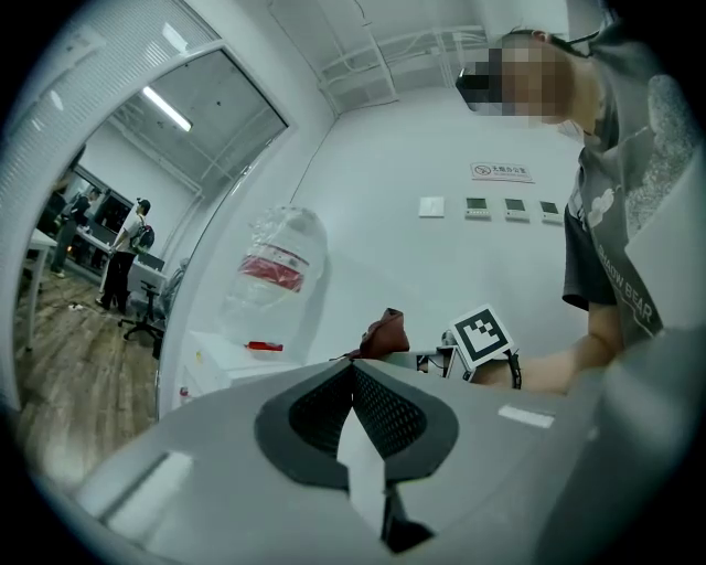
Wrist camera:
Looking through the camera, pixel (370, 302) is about 0.514 m away.
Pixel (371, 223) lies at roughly 0.627 m from the camera.
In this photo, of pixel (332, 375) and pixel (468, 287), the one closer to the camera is pixel (332, 375).
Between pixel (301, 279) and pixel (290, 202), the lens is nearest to pixel (301, 279).
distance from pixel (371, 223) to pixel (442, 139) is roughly 0.644 m
